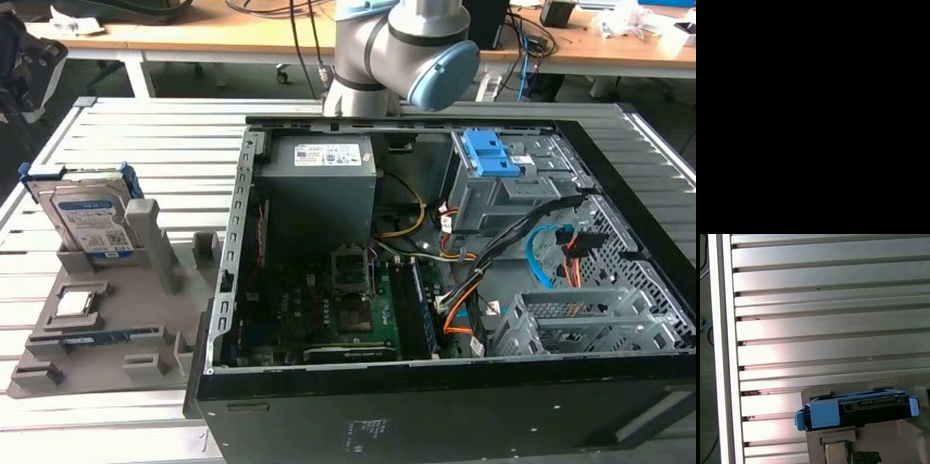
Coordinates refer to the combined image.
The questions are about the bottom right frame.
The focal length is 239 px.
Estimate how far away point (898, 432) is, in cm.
37.0
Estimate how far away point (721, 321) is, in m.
0.38
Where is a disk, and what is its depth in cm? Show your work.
Location: (856, 410)
Opposite edges: (795, 416), (918, 401)
Size in pixels = √((918 − 795)² + (416 − 401)²) = 124 px
True size ≈ 11.0 cm
Distance from the camera = focal length × true size / size in pixels = 239 × 11.0 / 124 = 21.2 cm
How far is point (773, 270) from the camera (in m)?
0.39
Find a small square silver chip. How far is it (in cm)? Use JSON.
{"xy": [833, 453], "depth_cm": 35.2}
